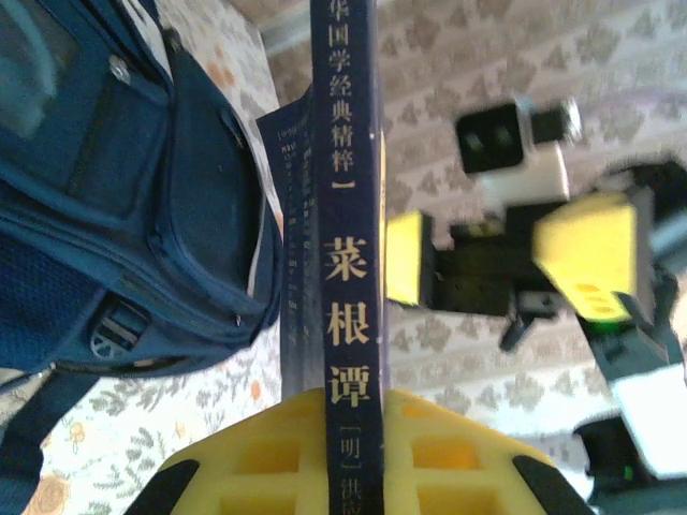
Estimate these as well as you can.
### What's the camera depth reading for the point at (104, 48)? [cm]
24.8 cm.

### So how far away from us is the point at (84, 167) in this picture? [cm]
21.8 cm.

### Given the point at (267, 370) and the point at (221, 466), return the one closer to the camera.
The point at (221, 466).

